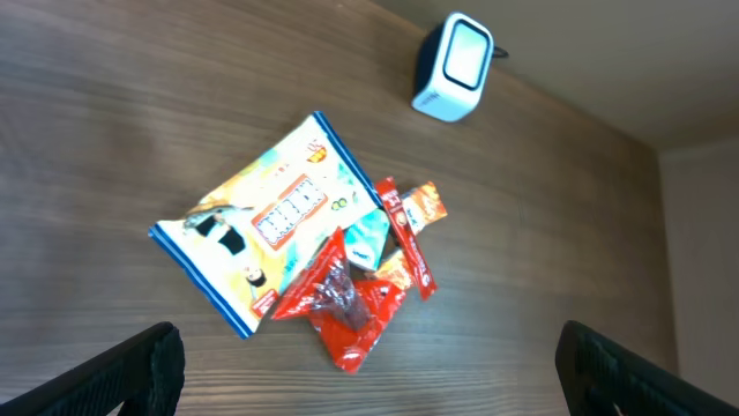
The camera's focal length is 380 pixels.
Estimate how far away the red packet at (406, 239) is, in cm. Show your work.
Real size ~ 15.4 cm
Edges: (383, 180), (429, 295)
Size in pixels = sqrt((429 - 383)**2 + (295 - 180)**2) = 124 px
Depth = focal length * real size / size in pixels = 380 * 15.4 / 124 = 47.2 cm
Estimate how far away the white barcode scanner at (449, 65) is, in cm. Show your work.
Real size ~ 10.0 cm
Edges: (418, 56), (485, 76)
Size in pixels = sqrt((485 - 418)**2 + (76 - 56)**2) = 70 px
Depth = focal length * real size / size in pixels = 380 * 10.0 / 70 = 54.3 cm
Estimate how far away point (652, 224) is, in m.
0.874
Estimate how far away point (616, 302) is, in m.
0.746
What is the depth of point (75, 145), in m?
0.337
